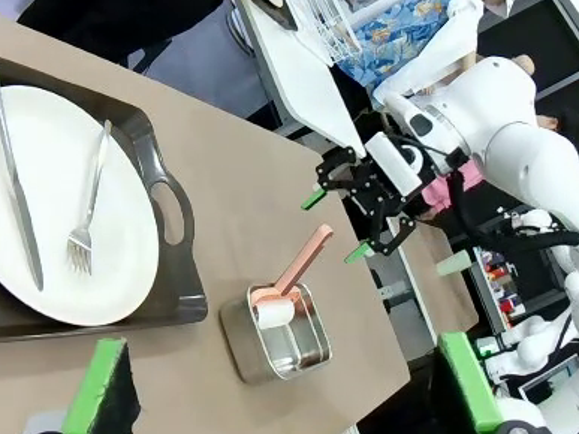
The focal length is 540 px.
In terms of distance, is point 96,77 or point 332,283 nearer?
point 96,77

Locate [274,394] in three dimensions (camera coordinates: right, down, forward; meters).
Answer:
(-0.019, 0.238, 0.702)

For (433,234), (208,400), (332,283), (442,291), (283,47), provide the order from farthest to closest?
(433,234), (442,291), (283,47), (332,283), (208,400)

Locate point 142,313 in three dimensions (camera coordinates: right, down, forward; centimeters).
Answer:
(-15.4, 10.2, 55.1)

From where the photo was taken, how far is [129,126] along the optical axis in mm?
661

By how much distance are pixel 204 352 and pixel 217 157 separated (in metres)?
0.346

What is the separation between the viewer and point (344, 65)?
214.3 cm

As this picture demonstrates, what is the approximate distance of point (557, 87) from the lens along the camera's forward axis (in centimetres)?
449.4

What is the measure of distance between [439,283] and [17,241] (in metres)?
2.239

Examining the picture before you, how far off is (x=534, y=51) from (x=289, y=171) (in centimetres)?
448.7

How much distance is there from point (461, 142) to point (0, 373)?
22.09 inches

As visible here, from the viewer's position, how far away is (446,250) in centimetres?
289.9

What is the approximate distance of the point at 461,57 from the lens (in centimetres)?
205.9

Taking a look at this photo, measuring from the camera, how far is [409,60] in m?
2.099

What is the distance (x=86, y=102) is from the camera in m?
0.594

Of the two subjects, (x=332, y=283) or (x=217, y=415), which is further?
(x=332, y=283)

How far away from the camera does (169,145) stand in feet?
2.450

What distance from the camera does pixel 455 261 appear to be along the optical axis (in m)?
2.532

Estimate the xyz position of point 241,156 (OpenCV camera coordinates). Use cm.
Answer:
(-8.3, -10.6, 94.1)

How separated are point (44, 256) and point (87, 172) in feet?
0.418

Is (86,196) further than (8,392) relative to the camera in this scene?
Yes

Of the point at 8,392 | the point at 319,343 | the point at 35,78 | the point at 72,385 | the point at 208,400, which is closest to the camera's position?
the point at 8,392

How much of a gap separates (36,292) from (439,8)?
6.856 feet
